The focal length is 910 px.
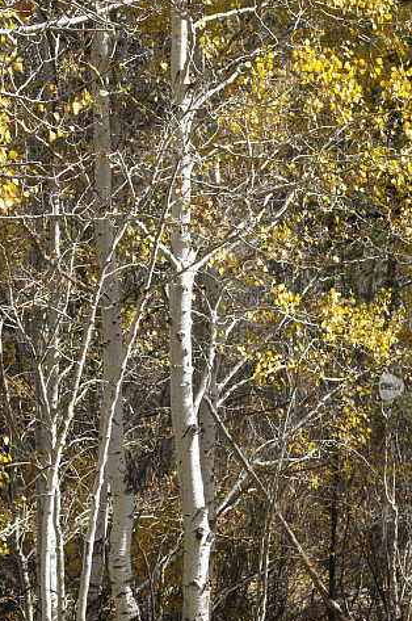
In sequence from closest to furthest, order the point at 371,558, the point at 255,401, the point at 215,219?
the point at 215,219 < the point at 371,558 < the point at 255,401

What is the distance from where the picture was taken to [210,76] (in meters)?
8.86

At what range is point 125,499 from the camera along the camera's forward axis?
8538 mm

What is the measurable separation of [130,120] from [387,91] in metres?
3.80

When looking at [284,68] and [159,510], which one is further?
[159,510]

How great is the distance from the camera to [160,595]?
1130cm

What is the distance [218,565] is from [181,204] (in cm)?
604

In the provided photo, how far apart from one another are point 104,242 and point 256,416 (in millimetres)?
5931

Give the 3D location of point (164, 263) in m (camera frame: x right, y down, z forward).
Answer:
(-0.47, -0.53, 10.55)

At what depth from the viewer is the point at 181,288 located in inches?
320

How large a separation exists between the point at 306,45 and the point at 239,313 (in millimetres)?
2658

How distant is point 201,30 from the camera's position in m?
9.55

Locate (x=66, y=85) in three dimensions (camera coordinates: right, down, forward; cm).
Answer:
(-146, -234, 988)

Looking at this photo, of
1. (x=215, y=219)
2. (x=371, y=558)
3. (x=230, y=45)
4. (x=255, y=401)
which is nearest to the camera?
(x=215, y=219)

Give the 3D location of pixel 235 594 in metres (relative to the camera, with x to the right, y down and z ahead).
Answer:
(0.39, 3.77, 11.93)

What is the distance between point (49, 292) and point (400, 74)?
4078 mm

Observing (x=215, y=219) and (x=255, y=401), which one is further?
(x=255, y=401)

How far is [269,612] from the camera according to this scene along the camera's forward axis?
12.0m

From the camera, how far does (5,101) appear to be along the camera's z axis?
4.85m

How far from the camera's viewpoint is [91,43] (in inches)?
358

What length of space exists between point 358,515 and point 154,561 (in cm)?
280

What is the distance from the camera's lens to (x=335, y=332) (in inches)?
365

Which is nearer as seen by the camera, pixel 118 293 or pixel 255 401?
pixel 118 293
